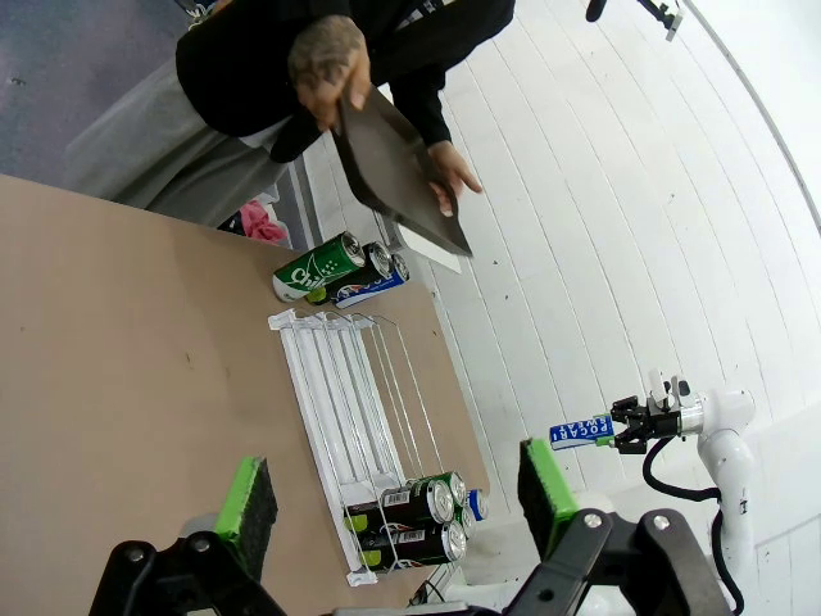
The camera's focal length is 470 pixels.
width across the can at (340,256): 4.9 cm
